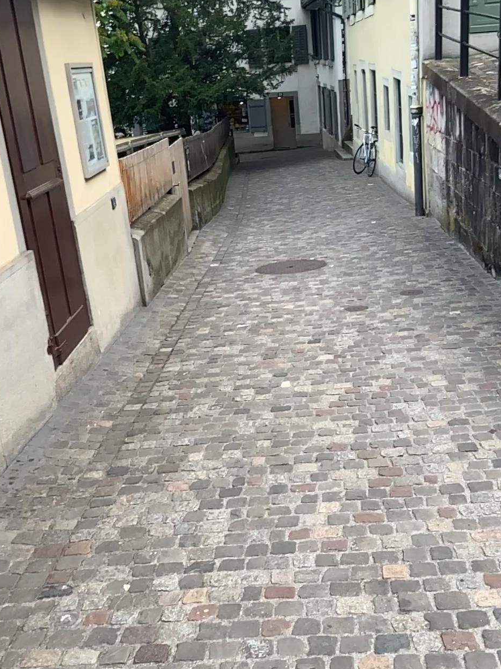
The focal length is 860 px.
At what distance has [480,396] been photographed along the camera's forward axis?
4.28 m

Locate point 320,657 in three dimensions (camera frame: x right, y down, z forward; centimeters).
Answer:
(20, 92, 240)

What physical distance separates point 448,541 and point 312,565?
0.49 m

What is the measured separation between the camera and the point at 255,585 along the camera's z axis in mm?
2815

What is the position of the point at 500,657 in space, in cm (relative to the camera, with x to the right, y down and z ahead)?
(69, 89, 231)

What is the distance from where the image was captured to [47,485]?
3.81 meters

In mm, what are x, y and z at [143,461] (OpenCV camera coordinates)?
(-496, 590, 3991)

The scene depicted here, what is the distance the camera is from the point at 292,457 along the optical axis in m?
3.84

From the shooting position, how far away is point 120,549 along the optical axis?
10.4 ft

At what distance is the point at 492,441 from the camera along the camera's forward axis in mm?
3756

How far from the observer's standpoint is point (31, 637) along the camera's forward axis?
2.66 meters

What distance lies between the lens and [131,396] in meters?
4.93

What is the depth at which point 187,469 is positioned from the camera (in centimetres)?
384
